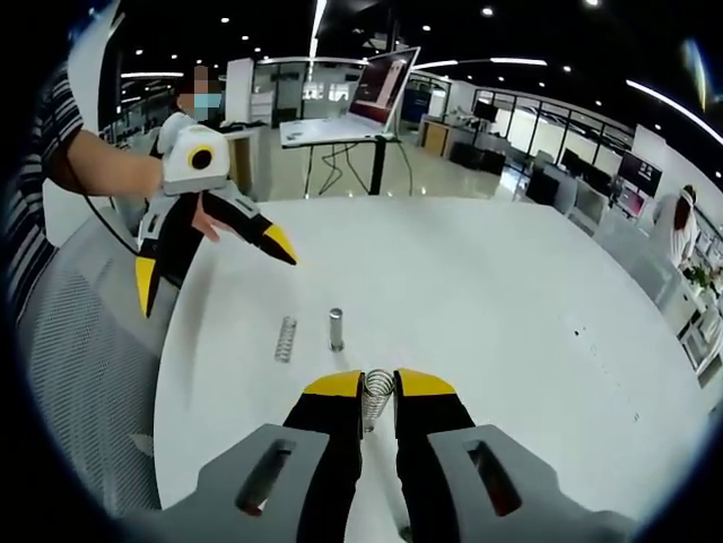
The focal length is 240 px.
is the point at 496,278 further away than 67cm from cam No.
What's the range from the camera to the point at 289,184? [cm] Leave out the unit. 248.6
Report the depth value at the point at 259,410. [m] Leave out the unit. 0.176
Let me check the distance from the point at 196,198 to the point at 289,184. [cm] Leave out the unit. 253.4
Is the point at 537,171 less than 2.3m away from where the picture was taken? No.
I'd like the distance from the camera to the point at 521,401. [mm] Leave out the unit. 199
